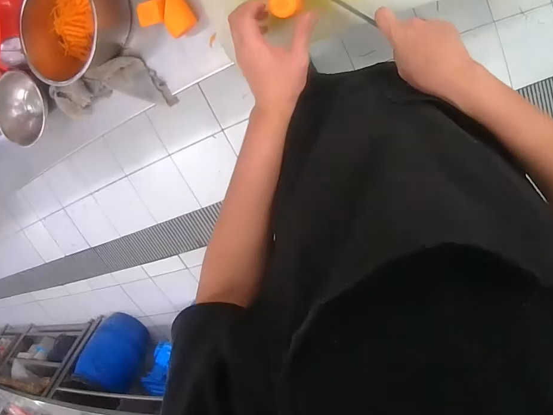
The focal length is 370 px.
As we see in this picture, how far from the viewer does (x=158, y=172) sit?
1.738 metres

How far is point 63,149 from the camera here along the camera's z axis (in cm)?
170.3

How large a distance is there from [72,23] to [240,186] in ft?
1.434

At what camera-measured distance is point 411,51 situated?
37.4 centimetres

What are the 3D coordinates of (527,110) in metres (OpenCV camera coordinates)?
(0.266, -0.095, 0.313)

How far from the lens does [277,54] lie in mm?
413

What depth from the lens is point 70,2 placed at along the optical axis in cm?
49.5

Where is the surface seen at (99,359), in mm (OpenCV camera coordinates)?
(-1142, 1014, 2044)

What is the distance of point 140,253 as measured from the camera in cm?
213.2

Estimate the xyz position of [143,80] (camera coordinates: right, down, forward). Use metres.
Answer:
(-0.229, -0.209, 0.568)

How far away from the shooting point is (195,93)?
1.517 meters

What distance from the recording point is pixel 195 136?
158.0cm

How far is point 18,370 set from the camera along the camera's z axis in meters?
2.333
